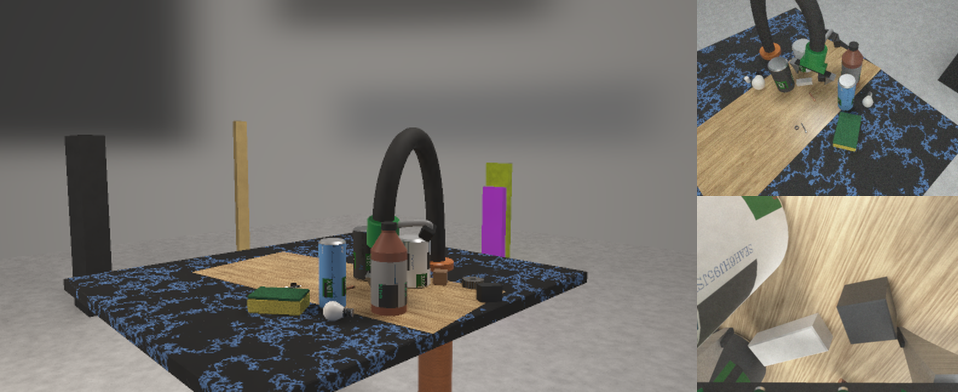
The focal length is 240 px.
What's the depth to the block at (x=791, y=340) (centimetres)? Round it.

The camera is separated from the block at (x=791, y=340) by 16 centimetres.

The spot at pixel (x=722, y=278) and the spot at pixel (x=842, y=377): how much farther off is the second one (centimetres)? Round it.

From the viewpoint, the spot at pixel (x=842, y=377) is farther than the spot at pixel (x=722, y=278) by approximately 11 centimetres.

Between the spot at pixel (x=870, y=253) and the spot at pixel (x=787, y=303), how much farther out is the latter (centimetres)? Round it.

Compared with the spot at pixel (x=870, y=253), the spot at pixel (x=787, y=303) is farther from the lens by 3 centimetres.

